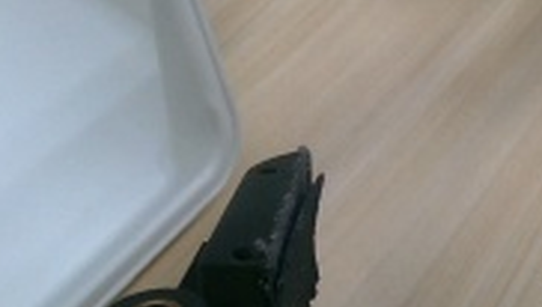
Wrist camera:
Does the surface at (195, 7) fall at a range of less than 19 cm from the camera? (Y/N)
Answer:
Y.
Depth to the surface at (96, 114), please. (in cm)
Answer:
21.5 cm.
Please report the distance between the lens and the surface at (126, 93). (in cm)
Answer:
21.9 cm.
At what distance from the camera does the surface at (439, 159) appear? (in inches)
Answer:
7.8 in.
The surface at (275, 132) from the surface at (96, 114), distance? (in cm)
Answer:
5.6 cm.
